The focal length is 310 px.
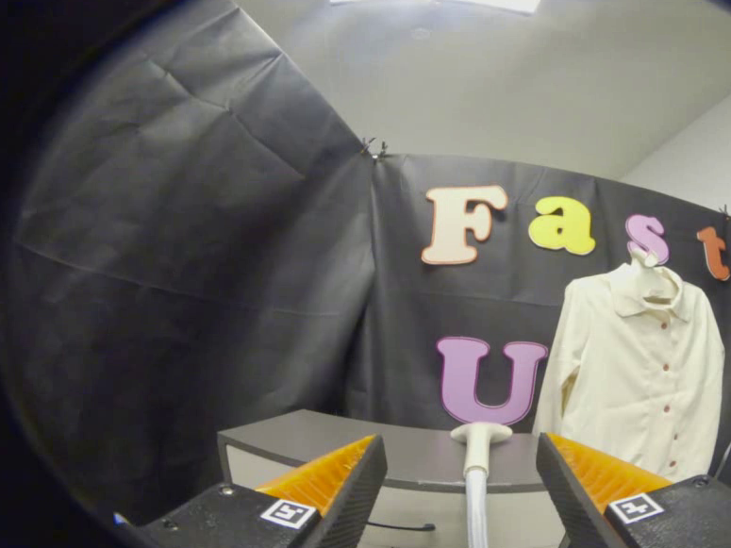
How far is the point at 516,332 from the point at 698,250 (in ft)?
3.06

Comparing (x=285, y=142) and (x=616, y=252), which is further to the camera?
(x=616, y=252)

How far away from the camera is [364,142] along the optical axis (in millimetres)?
1030

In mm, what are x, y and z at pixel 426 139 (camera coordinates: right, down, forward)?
(412, -1293, 2321)

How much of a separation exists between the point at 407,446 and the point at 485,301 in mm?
546

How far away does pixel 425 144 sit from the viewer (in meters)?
2.38

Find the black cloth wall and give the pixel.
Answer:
[186, 269]

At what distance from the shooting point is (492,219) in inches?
36.62

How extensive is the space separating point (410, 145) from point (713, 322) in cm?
251.6

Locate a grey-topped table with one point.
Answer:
(422, 461)

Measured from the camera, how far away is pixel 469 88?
1733 mm

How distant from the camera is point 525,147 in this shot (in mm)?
2180

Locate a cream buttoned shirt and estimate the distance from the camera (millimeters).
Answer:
(635, 371), 359 millimeters

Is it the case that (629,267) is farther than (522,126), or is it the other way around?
(522,126)

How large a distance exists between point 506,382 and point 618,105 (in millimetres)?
2417

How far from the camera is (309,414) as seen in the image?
603 mm

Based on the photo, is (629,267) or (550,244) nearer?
(629,267)

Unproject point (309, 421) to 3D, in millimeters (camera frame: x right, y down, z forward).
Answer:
(-132, 322, 549)

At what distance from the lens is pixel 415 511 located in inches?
9.75

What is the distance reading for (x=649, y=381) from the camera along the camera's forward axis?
34.0cm
